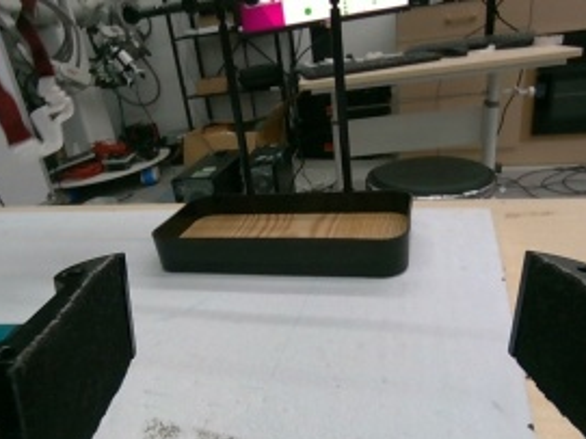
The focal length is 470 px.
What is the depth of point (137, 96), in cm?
320.9
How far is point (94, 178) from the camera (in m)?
2.77
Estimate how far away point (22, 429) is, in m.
0.06
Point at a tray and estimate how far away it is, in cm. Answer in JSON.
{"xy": [245, 243], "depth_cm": 34.0}
